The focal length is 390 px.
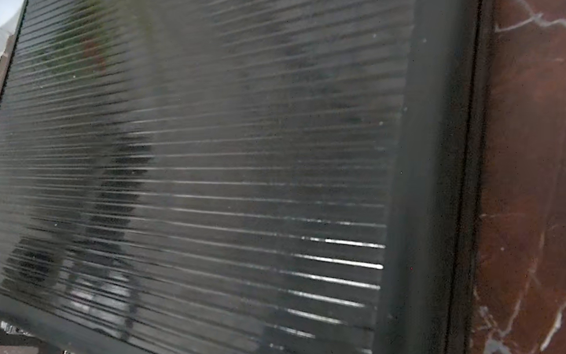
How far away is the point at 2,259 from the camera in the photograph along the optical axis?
216 millimetres

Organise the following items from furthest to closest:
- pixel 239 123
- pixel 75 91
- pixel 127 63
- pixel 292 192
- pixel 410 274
1. pixel 75 91
2. pixel 127 63
3. pixel 239 123
4. pixel 292 192
5. pixel 410 274

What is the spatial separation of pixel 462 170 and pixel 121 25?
7.07 inches

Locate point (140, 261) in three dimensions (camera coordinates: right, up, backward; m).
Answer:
(-0.055, -0.031, -0.153)

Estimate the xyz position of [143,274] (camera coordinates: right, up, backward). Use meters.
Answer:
(-0.053, -0.035, -0.149)

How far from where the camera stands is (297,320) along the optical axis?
4.27 inches

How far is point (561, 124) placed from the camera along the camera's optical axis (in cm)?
14.3

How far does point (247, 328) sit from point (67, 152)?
0.145m

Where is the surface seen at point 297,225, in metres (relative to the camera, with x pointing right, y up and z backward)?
(0.005, -0.014, -0.117)

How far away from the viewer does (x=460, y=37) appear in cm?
11.4

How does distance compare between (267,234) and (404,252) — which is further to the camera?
(267,234)

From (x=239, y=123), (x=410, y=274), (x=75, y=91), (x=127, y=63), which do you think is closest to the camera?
(x=410, y=274)

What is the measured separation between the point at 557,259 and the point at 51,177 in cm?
23.2

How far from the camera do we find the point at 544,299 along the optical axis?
13.0 cm

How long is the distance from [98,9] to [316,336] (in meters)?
0.208

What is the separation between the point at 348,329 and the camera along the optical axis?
10.0 cm

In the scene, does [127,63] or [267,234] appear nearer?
[267,234]

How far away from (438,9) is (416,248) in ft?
0.213

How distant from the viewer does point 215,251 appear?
0.132m

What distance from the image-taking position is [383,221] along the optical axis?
10.5 centimetres

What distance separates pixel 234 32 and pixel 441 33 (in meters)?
0.081

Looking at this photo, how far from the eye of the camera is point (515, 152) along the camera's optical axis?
149 millimetres

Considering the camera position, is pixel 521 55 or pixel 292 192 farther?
pixel 521 55
